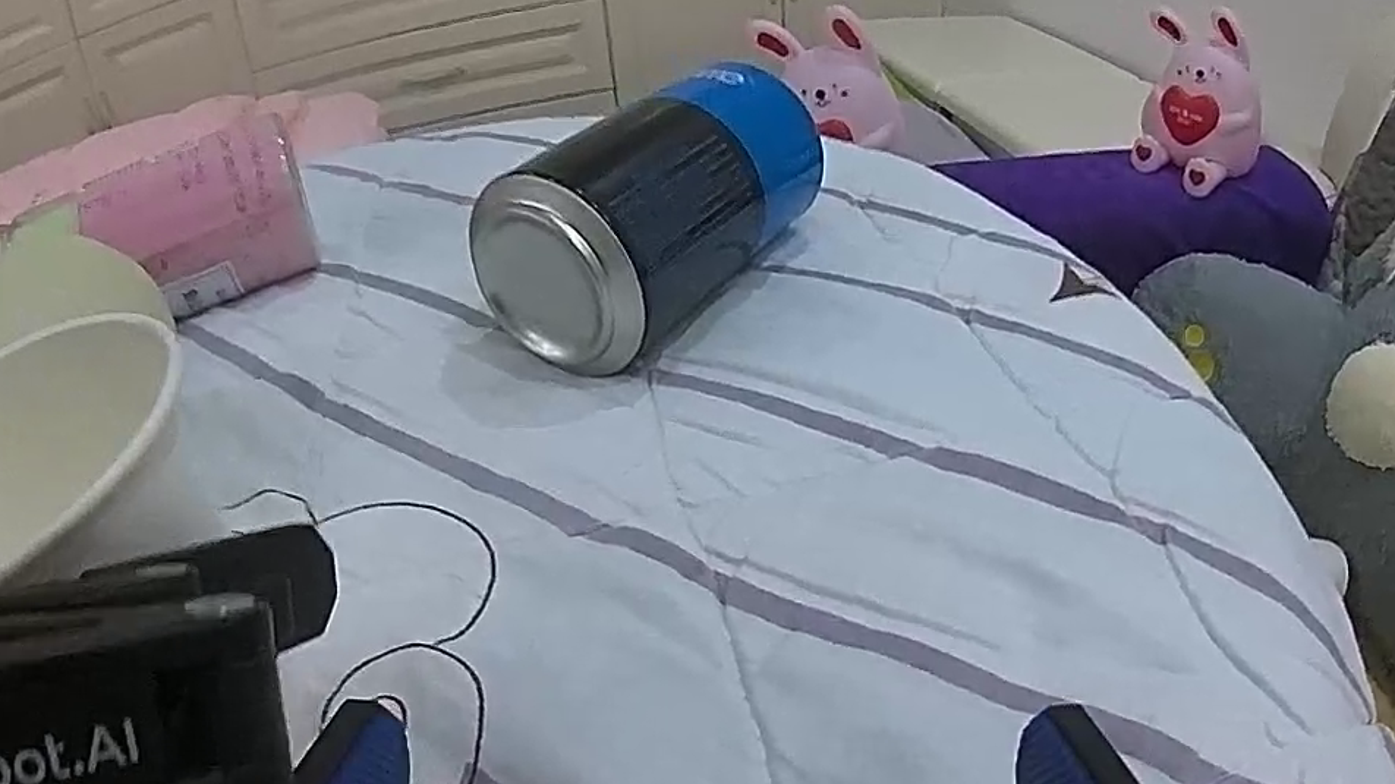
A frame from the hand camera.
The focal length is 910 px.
The blue can at 597,251 lies, in relation to the white paper cup at 44,449, on the right side of it in the image.
the depth move for the blue can at 597,251 to reach the white paper cup at 44,449, relative to the camera, is closer
Toward the white paper cup at 44,449, the blue can at 597,251 must move in the image in this vertical direction: down.
